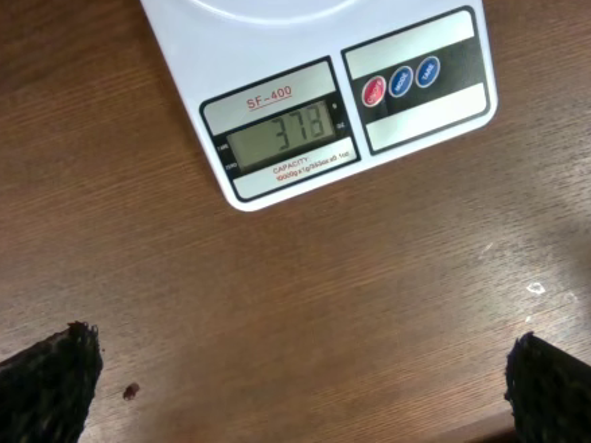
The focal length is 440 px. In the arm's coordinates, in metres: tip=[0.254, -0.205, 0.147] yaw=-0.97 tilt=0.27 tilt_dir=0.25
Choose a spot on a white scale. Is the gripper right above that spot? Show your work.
White scale: at (327, 54)
Spot straight below the gripper: (285, 204)
Offset right in the picture ≈ 0.020 m
Offset up in the picture ≈ 0.079 m
Picture right, in the arm's axes = (cos(yaw), sin(yaw)) = (cos(-0.97), sin(-0.97)) = (0.565, -0.825)
Picture up, in the arm's axes = (-sin(yaw), cos(yaw)) = (0.825, 0.565)
Move = offset right × picture right + offset up × picture up = 0.020 × (0.565, -0.825) + 0.079 × (0.825, 0.565) = (0.076, 0.028) m
Goal = tip + move = (0.254, -0.205) + (0.076, 0.028) = (0.330, -0.177) m
Distance to move = √(0.076² + 0.028²) = 0.081 m
Lined up (within 0.02 m)? 0.081 ≥ 0.02, so no
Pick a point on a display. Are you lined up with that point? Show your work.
Display: at (276, 138)
Spot straight below the gripper: (285, 204)
Offset right in the picture ≈ -0.005 m
Offset up in the picture ≈ 0.039 m
Picture right, in the arm's axes = (cos(yaw), sin(yaw)) = (cos(-0.97), sin(-0.97)) = (0.565, -0.825)
Picture up, in the arm's axes = (-sin(yaw), cos(yaw)) = (0.825, 0.565)
Move = offset right × picture right + offset up × picture up = -0.005 × (0.565, -0.825) + 0.039 × (0.825, 0.565) = (0.029, 0.026) m
Goal = tip + move = (0.254, -0.205) + (0.029, 0.026) = (0.283, -0.179) m
Distance to move = √(0.029² + 0.026²) = 0.039 m
Lined up (within 0.02 m)? 0.039 ≥ 0.02, so no
